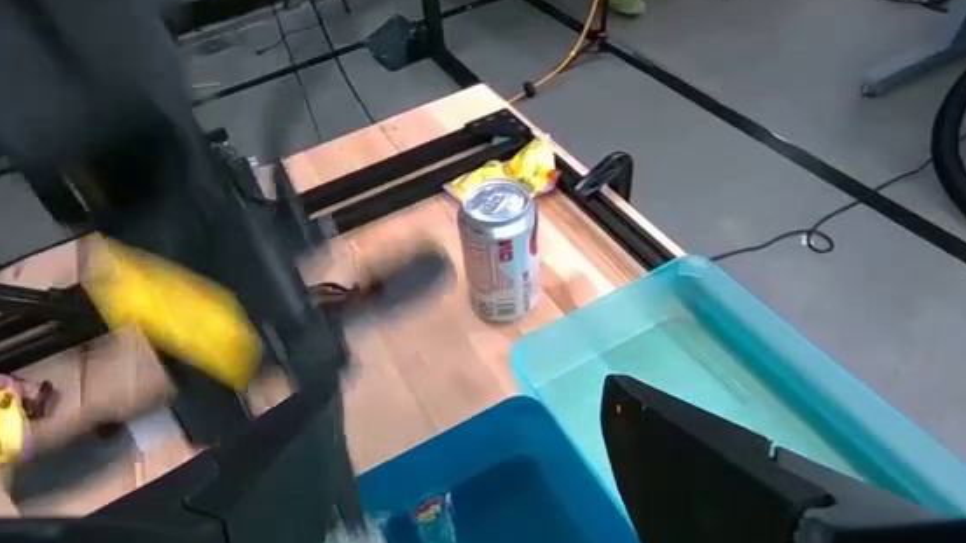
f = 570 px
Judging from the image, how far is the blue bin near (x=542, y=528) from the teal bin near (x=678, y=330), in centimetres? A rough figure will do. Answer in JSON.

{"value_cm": 21}

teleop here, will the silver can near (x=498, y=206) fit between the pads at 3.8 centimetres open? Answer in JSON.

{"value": false}

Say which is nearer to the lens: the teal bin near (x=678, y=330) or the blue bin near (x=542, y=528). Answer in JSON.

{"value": "blue bin"}

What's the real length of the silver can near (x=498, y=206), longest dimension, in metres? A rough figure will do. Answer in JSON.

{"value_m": 0.13}

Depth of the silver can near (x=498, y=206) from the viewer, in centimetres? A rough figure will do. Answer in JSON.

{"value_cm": 45}

